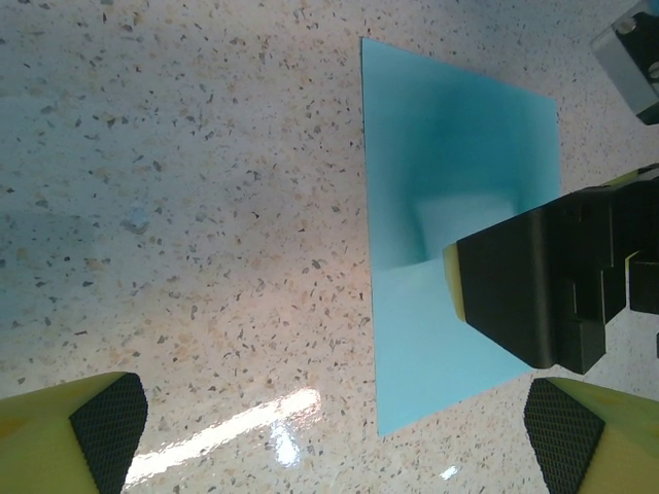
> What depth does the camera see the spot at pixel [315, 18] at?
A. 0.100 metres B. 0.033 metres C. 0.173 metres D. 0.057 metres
C.
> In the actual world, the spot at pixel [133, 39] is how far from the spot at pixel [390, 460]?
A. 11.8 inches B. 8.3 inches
B.
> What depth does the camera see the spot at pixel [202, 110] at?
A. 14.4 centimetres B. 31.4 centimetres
A.
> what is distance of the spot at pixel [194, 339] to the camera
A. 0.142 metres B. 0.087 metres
A.
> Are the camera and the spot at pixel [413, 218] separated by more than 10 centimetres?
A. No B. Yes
B.
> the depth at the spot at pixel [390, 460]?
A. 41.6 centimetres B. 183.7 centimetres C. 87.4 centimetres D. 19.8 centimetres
D.
